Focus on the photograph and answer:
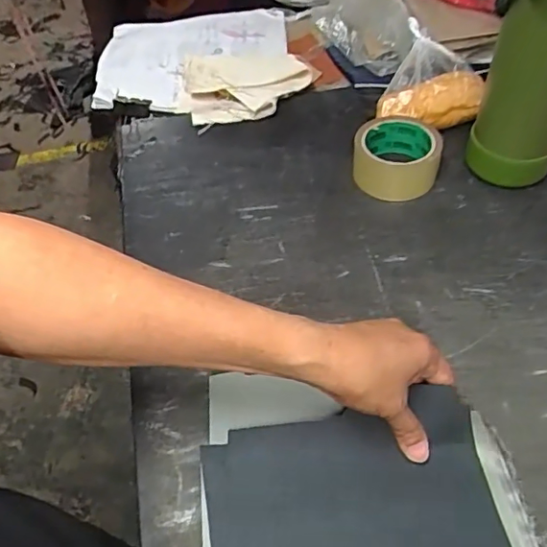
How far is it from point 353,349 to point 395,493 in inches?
4.96

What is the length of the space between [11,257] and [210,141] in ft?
1.461

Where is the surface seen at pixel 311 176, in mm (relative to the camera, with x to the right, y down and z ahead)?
(45, -117, 645)

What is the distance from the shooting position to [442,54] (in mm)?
654

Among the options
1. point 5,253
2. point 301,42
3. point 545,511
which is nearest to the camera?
point 5,253

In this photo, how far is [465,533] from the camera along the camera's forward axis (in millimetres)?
387

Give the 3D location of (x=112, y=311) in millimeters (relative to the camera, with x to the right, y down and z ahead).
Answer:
(-96, 23, 321)

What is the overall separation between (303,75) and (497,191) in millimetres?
312

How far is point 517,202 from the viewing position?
2.005 ft

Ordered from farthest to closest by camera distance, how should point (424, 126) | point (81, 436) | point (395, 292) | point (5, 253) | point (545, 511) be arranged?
point (81, 436)
point (424, 126)
point (395, 292)
point (545, 511)
point (5, 253)

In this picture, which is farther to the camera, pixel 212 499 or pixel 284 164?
pixel 284 164

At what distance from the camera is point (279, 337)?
1.164ft

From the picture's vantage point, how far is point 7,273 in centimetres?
29.9

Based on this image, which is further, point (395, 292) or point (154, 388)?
point (395, 292)

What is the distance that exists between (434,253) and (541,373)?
0.512 feet

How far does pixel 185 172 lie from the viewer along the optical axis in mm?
668

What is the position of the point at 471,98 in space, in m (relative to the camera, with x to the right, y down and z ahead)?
(0.242, -0.214, 0.657)

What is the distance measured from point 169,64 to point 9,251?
1.958 feet

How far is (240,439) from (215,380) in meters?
0.056

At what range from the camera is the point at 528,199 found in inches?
24.15

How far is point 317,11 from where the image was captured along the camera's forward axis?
0.904 m

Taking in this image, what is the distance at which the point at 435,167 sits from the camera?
0.593m

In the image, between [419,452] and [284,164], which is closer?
[419,452]
